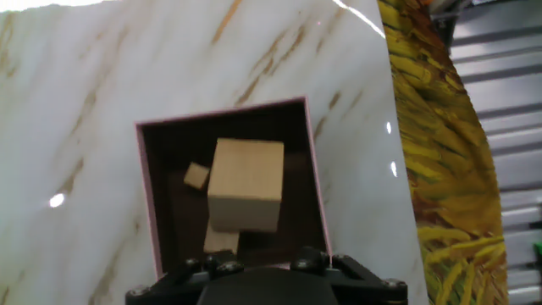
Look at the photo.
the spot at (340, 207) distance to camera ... 15.1 inches
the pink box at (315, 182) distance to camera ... 13.2 inches
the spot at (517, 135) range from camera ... 15.4 inches
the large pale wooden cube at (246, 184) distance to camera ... 12.2 inches
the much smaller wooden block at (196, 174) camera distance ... 14.3 inches
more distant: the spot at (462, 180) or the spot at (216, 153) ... the spot at (462, 180)
